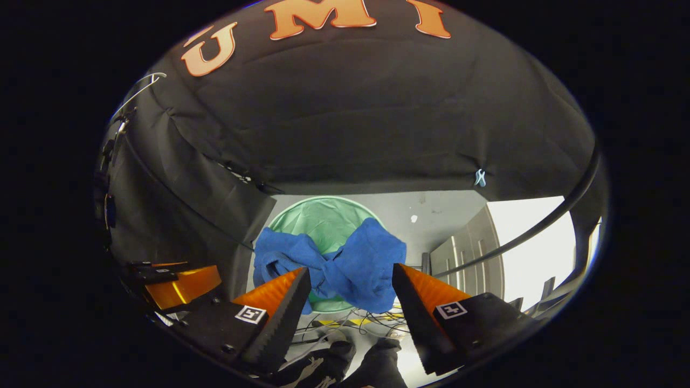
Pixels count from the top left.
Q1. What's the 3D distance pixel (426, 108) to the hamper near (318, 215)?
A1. 25.4 inches

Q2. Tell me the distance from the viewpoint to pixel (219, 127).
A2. 24.4 inches

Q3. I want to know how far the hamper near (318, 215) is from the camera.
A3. 23.3 inches

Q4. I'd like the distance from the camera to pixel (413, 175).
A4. 35.1 inches

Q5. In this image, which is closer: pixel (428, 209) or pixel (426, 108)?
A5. Pixel (426, 108)

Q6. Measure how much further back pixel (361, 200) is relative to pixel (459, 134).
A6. 15.0 inches

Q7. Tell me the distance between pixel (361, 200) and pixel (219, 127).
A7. 36.4 inches

